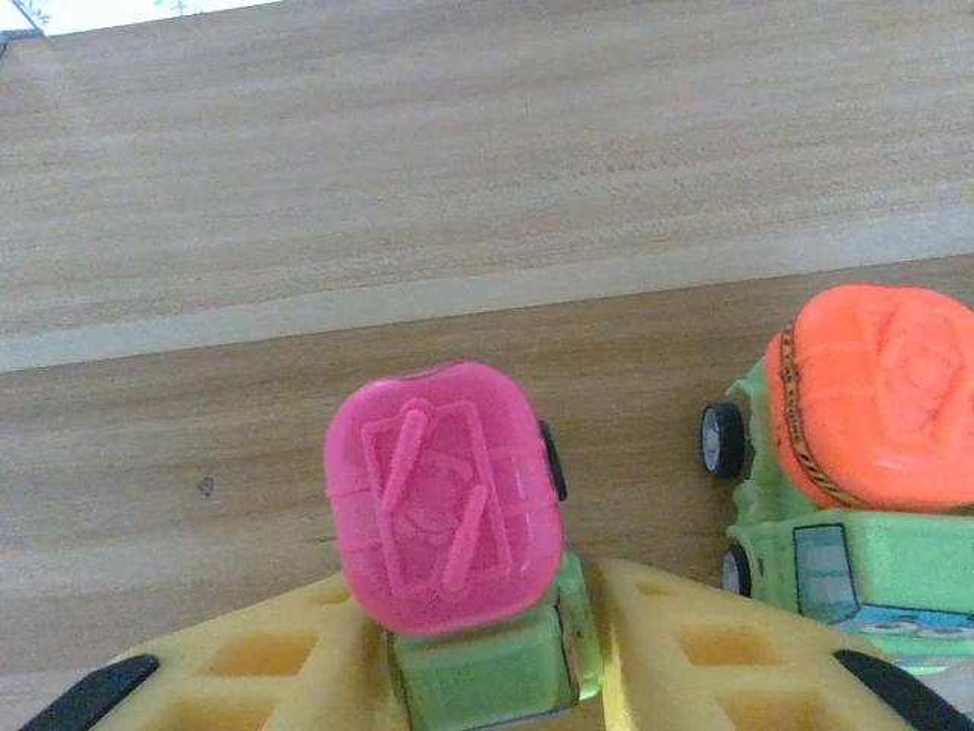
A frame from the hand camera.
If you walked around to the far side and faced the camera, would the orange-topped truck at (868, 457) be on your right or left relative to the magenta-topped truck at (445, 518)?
Left
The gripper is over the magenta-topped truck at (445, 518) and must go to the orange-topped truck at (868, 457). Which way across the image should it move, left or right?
Right
